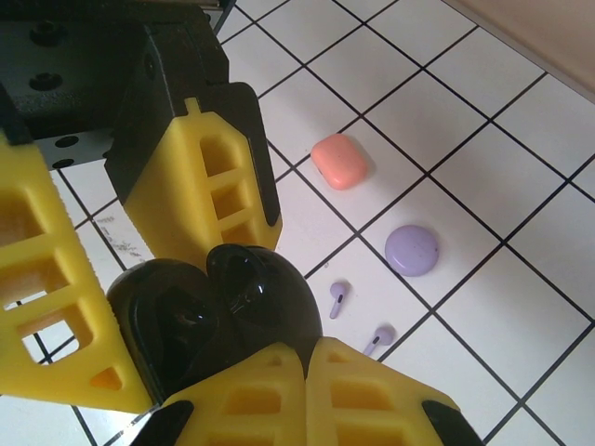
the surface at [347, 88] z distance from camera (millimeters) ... 428
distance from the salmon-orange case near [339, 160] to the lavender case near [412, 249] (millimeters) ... 114
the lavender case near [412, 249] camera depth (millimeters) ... 337
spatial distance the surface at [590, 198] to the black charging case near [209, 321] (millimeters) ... 422
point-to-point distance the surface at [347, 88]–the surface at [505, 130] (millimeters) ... 180
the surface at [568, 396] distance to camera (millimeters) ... 304
